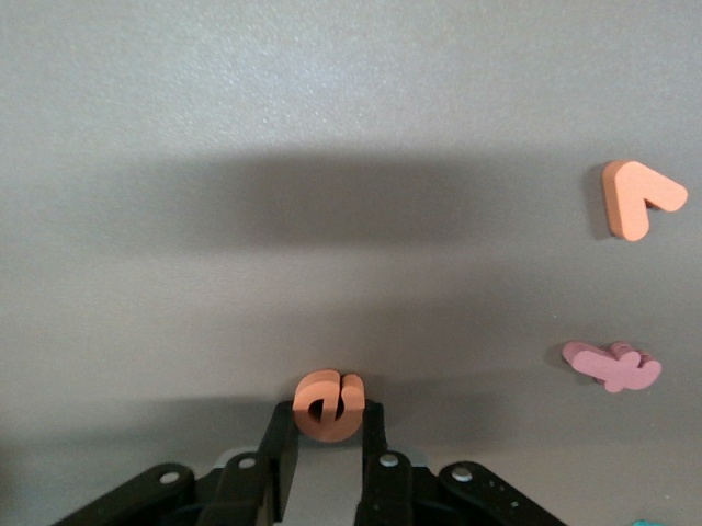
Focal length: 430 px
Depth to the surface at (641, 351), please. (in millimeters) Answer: 155 mm
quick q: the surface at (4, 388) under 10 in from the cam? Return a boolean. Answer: True
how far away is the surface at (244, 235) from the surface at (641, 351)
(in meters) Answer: 0.148 m
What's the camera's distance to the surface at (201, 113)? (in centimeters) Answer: 12.5 cm
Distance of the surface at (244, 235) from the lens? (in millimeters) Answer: 136 mm
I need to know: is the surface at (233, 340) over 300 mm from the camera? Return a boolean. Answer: False
